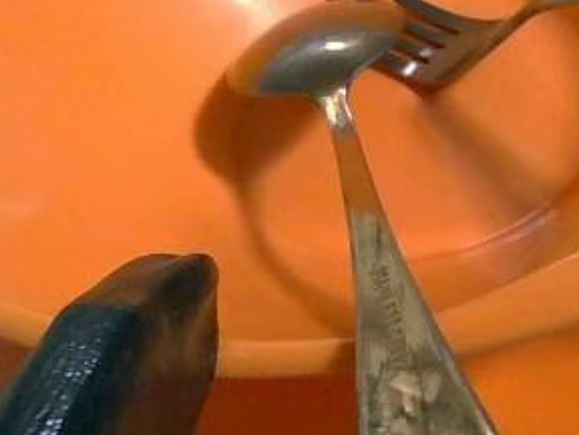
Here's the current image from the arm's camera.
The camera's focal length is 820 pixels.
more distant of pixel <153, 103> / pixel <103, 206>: pixel <153, 103>
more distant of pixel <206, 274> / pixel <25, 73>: pixel <25, 73>
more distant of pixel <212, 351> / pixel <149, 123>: pixel <149, 123>
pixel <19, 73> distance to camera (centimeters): 18
